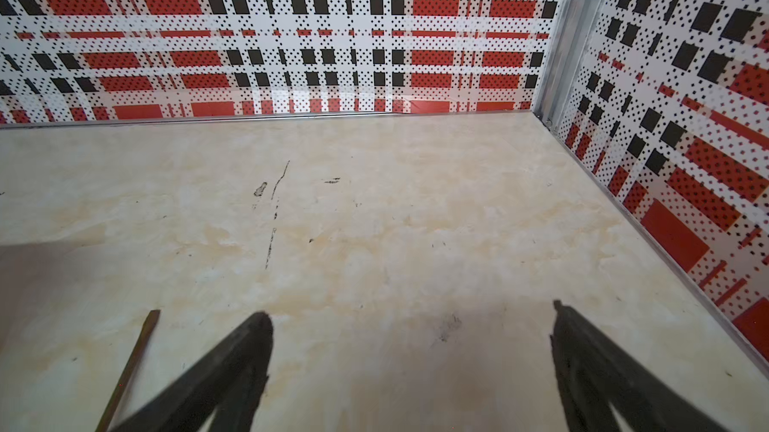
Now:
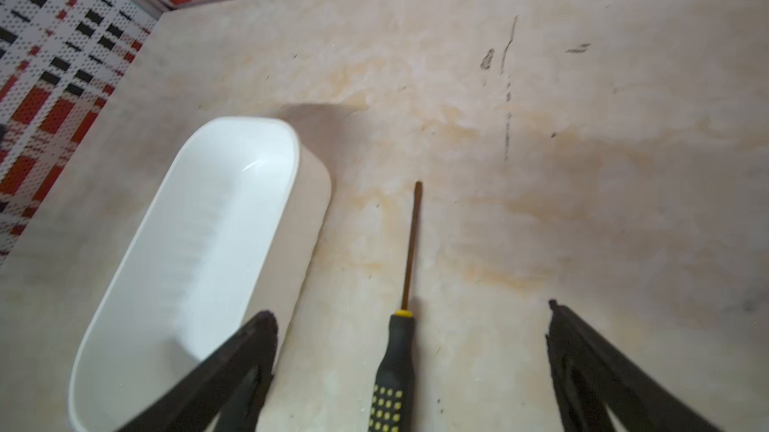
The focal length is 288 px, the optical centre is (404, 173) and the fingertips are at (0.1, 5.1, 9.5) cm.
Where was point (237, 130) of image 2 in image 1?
out of view
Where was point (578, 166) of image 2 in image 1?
[328, 261]
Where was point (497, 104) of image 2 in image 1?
[264, 222]
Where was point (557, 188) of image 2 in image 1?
[311, 282]
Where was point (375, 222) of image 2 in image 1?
[62, 384]
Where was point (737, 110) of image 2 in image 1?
[424, 211]
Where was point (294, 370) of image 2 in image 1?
out of view
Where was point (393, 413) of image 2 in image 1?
out of view
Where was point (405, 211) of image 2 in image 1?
[121, 353]
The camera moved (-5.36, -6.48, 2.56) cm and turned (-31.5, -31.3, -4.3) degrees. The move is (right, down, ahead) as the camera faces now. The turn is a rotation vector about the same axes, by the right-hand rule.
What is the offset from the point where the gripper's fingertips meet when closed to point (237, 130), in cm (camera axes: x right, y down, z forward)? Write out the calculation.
Match in image 1: out of view, so can't triangulate
Estimated depth ≈ 28.6 cm
Right of the camera ≈ -16.6 cm
Down from the camera ≈ -3.9 cm
From the fingertips = (right, down, depth) − fingertips = (-16.6, -3.9, 28.6) − (0.1, 5.1, 9.5) = (-16.7, -9.0, 19.1) cm
Between the fingers? no
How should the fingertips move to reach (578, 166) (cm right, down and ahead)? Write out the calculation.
Match in image 1: (328, 261)
Lens distortion: small
Without the rotation = (328, 261) rotated by (31.5, 31.3, 4.3) degrees = (493, 95)
Parallax in x = 493 − 578 = -85 px
Pixels from centre = 493 − 404 = 89 px
Depth = (focal length × move right − pixels from centre × move ahead) ÷ parallax = (288 × (-5.36) − 89 × 2.56) ÷ (-85) = (-1543.68 − 227.84) ÷ (-85) = -1771.52 ÷ (-85) = 20.8 cm
Right of the camera = (x − centre x) × depth ÷ focal length = (578 − 404) × 20.8 ÷ 288 = 12.6 cm
Down from the camera = (y − centre y) × depth ÷ focal length = (166 − 173) × 20.8 ÷ 288 = -0.5 cm
From the fingertips = (right, down, depth) − fingertips = (12.6, -0.5, 20.8) − (0.1, 5.1, 9.5) = (12.5, -5.6, 11.3) cm
Between the fingers? no
